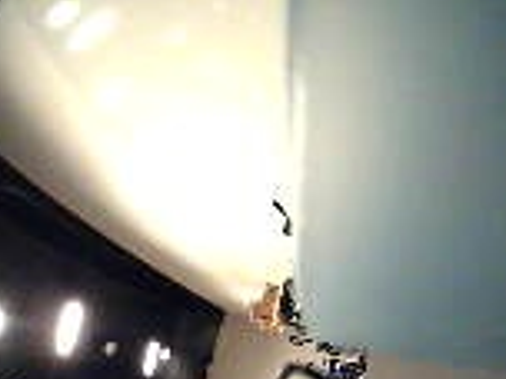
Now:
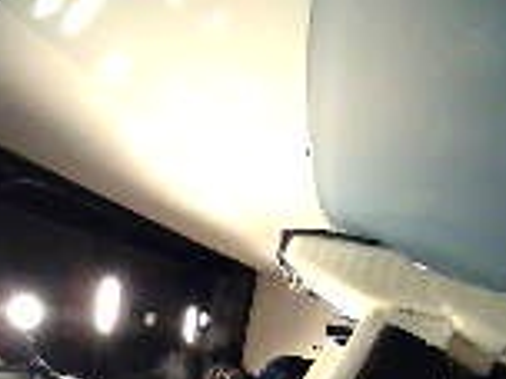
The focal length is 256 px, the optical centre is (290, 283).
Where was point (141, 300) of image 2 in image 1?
[104, 328]
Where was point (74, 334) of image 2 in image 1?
[34, 351]
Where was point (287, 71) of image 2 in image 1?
[262, 125]
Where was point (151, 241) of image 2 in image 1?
[121, 268]
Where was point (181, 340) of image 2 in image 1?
[140, 373]
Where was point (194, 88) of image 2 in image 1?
[177, 129]
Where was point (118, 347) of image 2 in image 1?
[75, 371]
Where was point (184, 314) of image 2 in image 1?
[146, 347]
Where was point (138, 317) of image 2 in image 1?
[99, 344]
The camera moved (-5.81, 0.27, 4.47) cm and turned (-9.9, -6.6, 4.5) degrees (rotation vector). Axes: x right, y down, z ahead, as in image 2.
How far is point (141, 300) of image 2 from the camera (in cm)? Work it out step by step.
In image 1: (104, 328)
Lens distortion: too large to triangulate
Depth by eye ≈ 310.8 cm
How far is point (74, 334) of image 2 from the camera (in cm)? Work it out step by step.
In image 1: (34, 351)
Lens distortion: too large to triangulate
Depth by eye ≈ 230.0 cm
